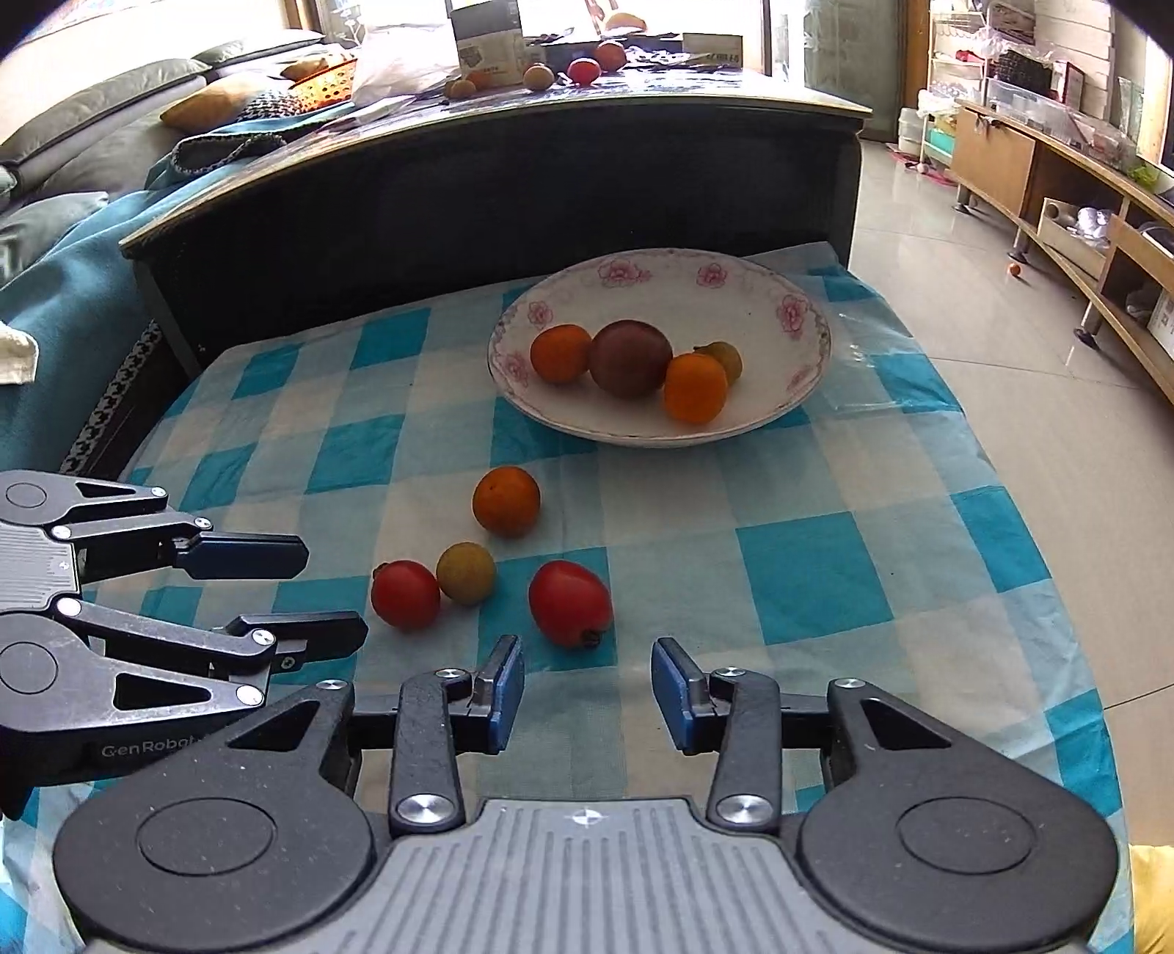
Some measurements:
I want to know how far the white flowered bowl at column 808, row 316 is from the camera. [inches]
10.7
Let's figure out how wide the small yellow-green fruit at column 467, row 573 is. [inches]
1.0
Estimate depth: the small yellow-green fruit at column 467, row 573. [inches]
8.6
